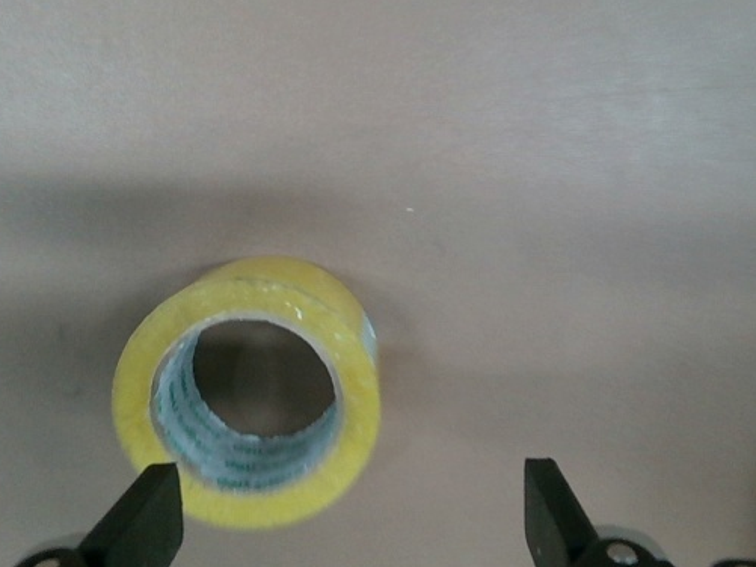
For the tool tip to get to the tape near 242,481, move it 5.3 centimetres to the left, 4.8 centimetres down and 8.5 centimetres forward.
